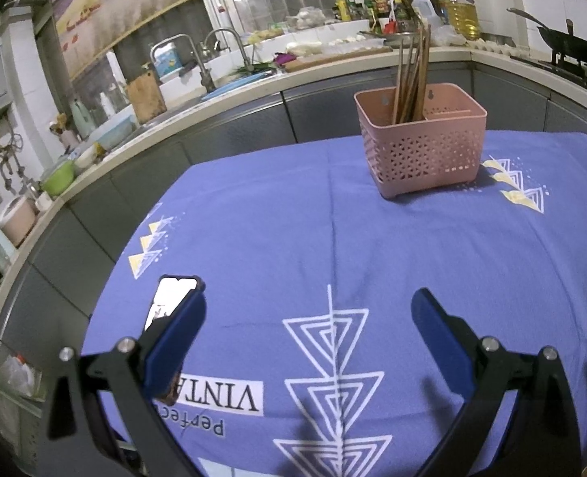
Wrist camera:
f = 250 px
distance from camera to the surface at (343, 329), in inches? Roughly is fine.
8 inches
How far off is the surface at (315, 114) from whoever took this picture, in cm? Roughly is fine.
73 centimetres
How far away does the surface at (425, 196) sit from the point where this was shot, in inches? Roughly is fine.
11 inches
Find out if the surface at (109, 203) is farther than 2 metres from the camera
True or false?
false
